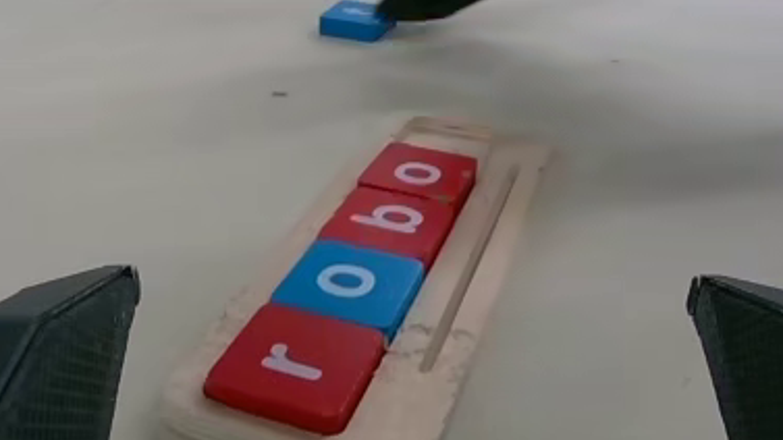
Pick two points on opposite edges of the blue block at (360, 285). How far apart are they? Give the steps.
True span ≈ 3.6 cm
Opposite edges: (295, 265), (412, 302)
Span in pixels = √((412 - 295)² + (302 - 265)²) = 123 px
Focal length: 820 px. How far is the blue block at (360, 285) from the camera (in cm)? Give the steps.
Depth = focal length · true span / span in pixels = 820 · 3.6 / 123 = 24.0 cm
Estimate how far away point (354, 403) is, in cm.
19.0
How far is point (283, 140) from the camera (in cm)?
33.3
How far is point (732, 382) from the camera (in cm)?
9.4
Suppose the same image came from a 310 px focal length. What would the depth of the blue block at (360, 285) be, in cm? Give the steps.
Depth = focal length · true span / span in pixels = 310 · 3.6 / 123 = 9.1 cm
